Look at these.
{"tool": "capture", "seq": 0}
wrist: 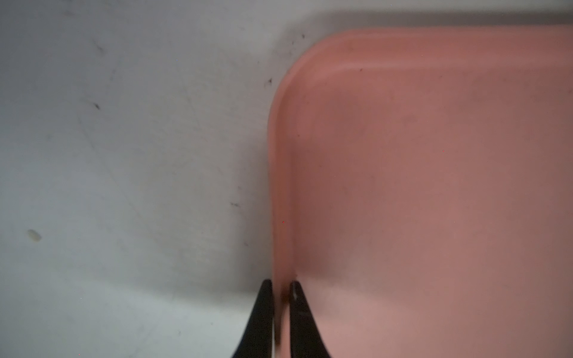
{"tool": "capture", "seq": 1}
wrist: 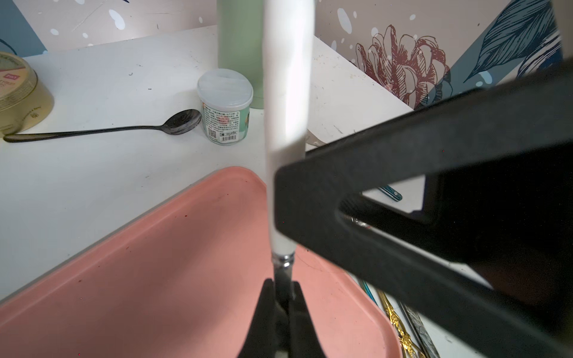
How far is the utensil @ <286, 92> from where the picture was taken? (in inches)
About 2.3 in from the camera.
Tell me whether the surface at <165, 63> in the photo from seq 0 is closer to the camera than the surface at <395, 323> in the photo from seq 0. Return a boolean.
True
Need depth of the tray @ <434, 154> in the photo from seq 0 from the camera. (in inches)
Estimated at 3.4 in.
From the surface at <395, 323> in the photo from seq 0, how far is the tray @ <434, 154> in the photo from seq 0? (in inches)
My estimate is 3.2 in.
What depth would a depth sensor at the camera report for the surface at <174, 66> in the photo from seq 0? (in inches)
The depth is 3.1 in.
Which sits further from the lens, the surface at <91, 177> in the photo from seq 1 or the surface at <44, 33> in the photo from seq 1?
The surface at <44, 33> in the photo from seq 1 is further.
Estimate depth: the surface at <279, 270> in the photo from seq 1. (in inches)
The depth is 2.8 in.
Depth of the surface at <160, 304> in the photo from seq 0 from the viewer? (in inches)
3.8 in from the camera.
